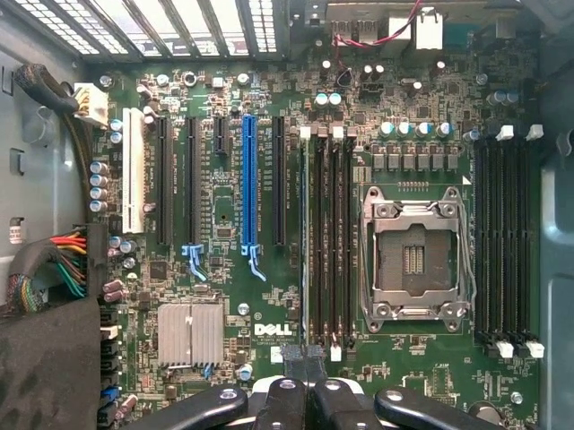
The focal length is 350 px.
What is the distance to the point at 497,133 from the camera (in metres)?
0.235

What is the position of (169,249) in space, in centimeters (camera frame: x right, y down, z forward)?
(-8.4, 2.2, 25.5)

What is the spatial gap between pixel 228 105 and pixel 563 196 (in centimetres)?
24.0

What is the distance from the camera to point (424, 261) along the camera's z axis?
0.820 ft

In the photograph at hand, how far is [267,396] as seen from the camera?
9.2 centimetres

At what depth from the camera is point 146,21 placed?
20.6 centimetres

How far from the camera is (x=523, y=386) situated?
252 mm

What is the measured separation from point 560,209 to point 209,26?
259 mm

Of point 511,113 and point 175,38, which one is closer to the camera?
point 175,38

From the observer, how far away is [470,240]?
252mm

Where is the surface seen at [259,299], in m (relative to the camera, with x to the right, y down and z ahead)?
(-0.019, 0.058, 0.254)

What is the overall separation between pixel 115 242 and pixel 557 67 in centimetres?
32.5

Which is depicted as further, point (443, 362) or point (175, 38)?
point (443, 362)

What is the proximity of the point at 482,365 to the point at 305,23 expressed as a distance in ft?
0.880

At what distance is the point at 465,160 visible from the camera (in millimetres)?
253

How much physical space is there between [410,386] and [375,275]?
8.5cm

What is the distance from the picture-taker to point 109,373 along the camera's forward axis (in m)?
0.251

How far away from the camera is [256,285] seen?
0.254m

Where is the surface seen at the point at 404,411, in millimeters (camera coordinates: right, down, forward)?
(28, 45, 82)

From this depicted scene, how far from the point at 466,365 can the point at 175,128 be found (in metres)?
0.271

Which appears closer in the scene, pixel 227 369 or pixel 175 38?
pixel 175 38
